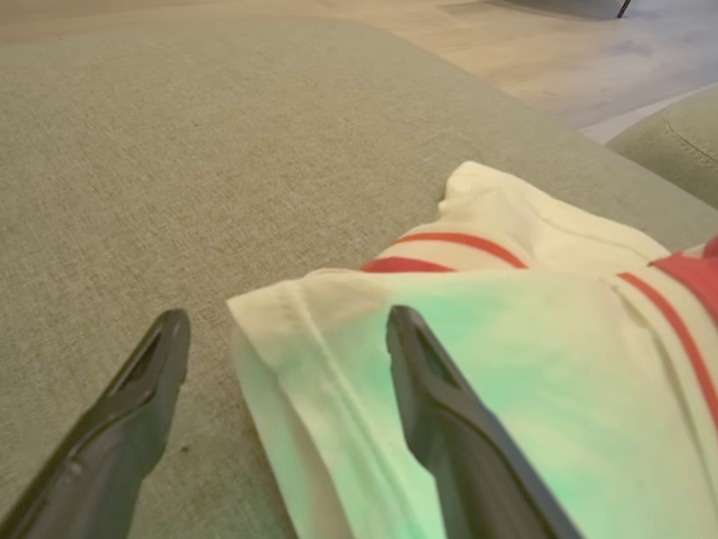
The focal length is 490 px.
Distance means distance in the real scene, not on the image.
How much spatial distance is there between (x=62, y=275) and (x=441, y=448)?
13.9 centimetres

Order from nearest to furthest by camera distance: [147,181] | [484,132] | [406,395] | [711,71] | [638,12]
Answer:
[406,395] < [147,181] < [484,132] < [711,71] < [638,12]

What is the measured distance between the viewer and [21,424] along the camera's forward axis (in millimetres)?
121

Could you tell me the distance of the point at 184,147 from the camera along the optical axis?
0.718 ft

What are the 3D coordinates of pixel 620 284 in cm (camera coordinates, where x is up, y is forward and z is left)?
(-0.4, 15.6, -7.5)

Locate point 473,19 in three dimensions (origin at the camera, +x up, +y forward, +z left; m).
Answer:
(0.822, 1.712, -0.369)

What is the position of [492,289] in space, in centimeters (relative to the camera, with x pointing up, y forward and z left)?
(-0.5, 13.1, -3.3)

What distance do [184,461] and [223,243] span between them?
0.08m

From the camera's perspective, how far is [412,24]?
5.157 feet

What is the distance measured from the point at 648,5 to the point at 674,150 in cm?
229.9

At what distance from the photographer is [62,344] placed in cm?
13.9

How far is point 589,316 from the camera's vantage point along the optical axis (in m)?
0.14

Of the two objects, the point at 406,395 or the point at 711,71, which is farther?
the point at 711,71

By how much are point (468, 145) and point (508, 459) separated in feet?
0.74

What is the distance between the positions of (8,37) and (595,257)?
4.366ft

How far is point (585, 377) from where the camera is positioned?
0.419ft

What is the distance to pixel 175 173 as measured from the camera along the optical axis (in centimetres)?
20.4

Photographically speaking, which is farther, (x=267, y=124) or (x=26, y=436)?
(x=267, y=124)

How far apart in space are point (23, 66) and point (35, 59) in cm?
1.2

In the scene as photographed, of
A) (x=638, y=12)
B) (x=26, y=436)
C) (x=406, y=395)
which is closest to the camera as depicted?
(x=406, y=395)

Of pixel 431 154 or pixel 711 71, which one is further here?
pixel 711 71

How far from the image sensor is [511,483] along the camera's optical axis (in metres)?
0.07

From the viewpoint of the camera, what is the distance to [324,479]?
0.361 ft
